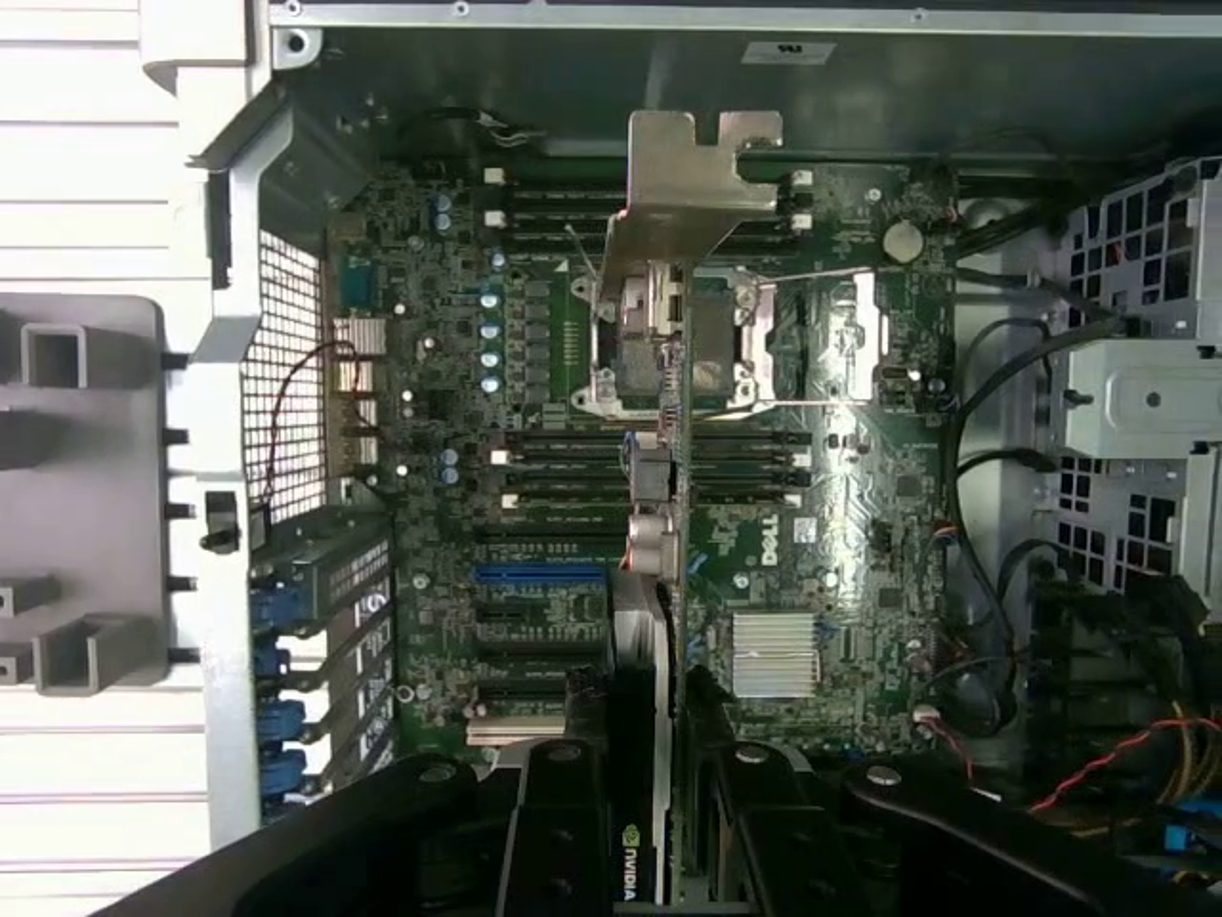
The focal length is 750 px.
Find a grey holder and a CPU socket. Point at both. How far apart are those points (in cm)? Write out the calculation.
Grey holder: at (77, 497), depth ≈ 39.5 cm
CPU socket: at (757, 348), depth ≈ 36.9 cm
Gap in the image plane ≈ 36.3 cm
Depth gap = 39.5 - 36.9 = 2.6 cm
Distance = √(gap in the image plane² + depth gap²) = √(36.3² + 2.6²) = 36.4 cm
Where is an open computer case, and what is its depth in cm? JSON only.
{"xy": [575, 39], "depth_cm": 23.3}
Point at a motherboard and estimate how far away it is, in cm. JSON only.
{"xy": [841, 497], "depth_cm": 38.5}
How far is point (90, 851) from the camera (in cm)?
41.2
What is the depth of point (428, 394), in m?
0.373
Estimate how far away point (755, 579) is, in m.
0.388
